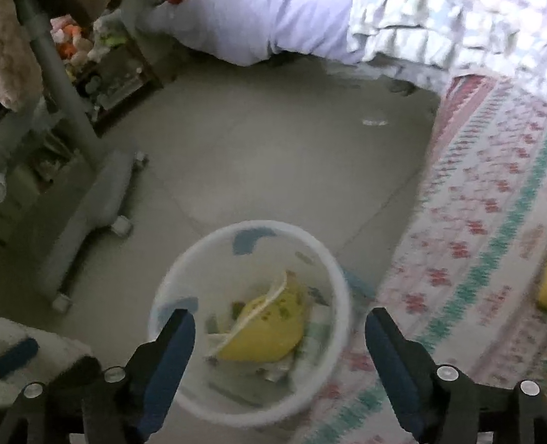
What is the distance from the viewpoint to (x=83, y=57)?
3.507 ft

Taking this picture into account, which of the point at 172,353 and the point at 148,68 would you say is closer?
the point at 172,353

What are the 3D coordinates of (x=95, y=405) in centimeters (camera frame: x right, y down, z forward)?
(-4.4, 4.4, 5.6)

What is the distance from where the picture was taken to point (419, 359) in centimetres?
7.6

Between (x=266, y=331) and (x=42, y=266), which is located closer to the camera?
(x=266, y=331)

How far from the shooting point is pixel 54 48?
60.8 cm

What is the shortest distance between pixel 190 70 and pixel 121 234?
1.007 metres

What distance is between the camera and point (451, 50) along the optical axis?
0.307m

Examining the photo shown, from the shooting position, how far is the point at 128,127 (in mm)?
1251

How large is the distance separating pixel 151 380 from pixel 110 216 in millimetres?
840

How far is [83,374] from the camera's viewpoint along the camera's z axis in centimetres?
14.1

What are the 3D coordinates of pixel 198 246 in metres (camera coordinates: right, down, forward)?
(-0.075, 0.024, 0.299)

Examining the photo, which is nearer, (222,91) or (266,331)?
(266,331)

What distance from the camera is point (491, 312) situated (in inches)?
6.64

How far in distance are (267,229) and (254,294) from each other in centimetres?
12.3

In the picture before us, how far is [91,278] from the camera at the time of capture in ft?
2.563

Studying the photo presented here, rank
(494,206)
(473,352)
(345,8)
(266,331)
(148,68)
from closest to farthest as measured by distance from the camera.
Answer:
(473,352), (494,206), (266,331), (345,8), (148,68)

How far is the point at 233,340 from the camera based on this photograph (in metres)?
0.307

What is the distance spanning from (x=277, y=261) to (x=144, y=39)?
58.65 inches

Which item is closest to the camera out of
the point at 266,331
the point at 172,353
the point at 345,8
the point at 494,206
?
the point at 172,353

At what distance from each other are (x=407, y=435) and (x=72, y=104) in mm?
1021

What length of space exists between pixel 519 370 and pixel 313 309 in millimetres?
266

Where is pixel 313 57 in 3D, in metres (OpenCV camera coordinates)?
(0.151, -0.636, 1.053)
